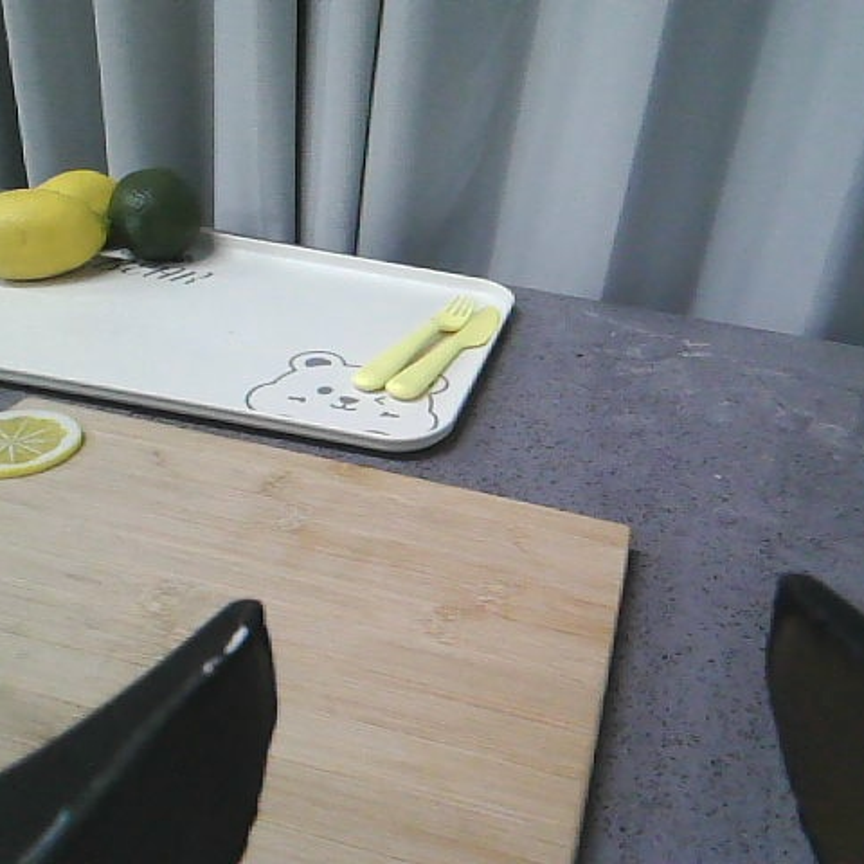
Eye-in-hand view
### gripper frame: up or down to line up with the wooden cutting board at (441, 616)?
In the tool frame, the vertical direction toward the wooden cutting board at (441, 616) is down.

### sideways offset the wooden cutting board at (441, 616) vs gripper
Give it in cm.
For the wooden cutting board at (441, 616): 3.3 cm left.

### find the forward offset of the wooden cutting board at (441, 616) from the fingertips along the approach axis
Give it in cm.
21.0 cm ahead.

